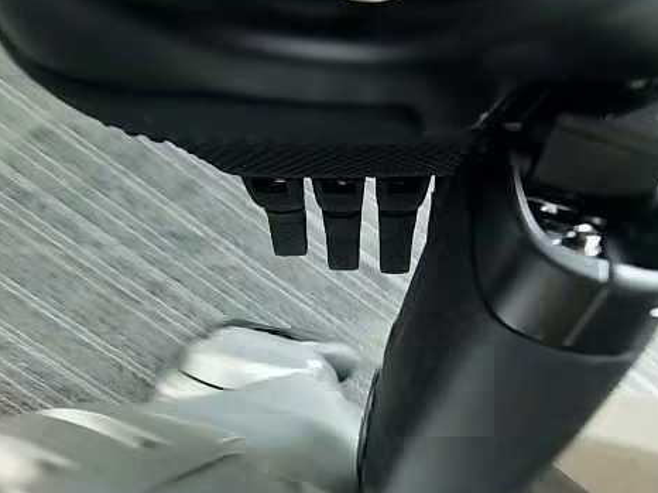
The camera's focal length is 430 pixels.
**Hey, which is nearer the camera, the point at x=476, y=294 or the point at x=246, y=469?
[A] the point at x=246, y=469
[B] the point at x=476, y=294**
B

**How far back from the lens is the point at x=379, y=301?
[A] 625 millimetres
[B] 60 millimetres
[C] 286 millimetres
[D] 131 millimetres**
A

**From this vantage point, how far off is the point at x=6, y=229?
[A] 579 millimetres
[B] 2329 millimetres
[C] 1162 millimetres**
A

